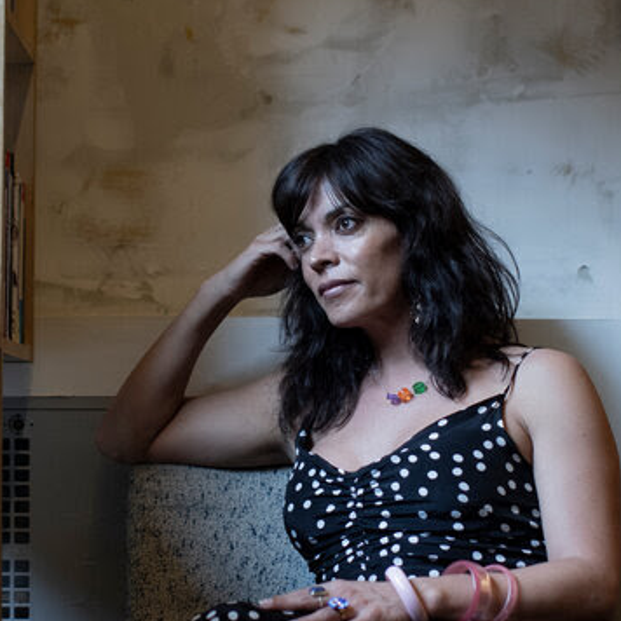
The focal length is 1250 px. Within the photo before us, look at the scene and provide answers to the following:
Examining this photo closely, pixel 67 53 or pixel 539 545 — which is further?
pixel 67 53

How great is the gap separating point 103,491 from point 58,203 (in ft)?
1.61

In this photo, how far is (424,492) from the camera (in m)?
1.66

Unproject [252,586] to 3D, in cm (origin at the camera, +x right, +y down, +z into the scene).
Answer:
(-9, 43, 195)

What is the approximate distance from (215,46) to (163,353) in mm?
571

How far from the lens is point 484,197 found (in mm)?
2119

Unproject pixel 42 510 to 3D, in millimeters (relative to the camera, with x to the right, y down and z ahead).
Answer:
(-431, 322, 2038)

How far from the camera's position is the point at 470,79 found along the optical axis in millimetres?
2124

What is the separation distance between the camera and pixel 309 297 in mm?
1900

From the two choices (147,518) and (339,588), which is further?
(147,518)

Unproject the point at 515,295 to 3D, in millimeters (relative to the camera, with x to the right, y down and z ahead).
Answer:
(324, -23, 1973)

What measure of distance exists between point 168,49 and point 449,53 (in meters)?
0.48

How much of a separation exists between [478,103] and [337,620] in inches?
40.4

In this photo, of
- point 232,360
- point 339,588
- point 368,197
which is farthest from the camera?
point 232,360

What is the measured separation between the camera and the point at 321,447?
1820 millimetres

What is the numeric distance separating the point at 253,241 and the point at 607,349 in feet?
1.96

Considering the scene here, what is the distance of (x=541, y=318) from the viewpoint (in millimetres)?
2101

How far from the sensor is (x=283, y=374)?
1.92 metres

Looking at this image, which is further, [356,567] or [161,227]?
[161,227]

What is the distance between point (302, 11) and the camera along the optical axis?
2135 millimetres

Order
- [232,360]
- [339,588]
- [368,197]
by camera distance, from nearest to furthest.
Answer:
[339,588], [368,197], [232,360]

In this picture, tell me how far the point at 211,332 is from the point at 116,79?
0.52 m

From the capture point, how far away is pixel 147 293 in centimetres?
212
